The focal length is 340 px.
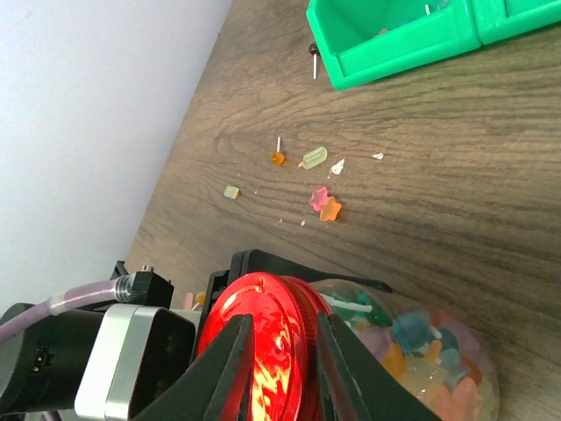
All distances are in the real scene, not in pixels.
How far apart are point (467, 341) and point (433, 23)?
19.0cm

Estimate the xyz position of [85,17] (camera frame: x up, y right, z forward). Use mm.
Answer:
(361, -363, 635)

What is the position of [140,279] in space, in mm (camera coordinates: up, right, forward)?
(-29, -58, 143)

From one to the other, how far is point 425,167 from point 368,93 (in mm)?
105

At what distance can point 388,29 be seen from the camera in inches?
12.11

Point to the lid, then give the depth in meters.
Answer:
(272, 337), 0.104 meters

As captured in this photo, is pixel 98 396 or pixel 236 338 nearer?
pixel 236 338

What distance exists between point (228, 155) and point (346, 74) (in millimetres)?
244

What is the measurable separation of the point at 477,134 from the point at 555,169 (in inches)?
2.00

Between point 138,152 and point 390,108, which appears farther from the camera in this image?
point 138,152

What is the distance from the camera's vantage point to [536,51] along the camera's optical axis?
0.20 metres

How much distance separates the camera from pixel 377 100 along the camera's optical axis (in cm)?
29.5

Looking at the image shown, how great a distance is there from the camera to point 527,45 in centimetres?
21.0

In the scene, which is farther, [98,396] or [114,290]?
[114,290]

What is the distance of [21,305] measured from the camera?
0.621 feet

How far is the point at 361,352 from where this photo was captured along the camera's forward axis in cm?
7.1

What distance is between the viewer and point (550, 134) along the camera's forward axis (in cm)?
18.4

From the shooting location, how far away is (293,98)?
1.321 feet
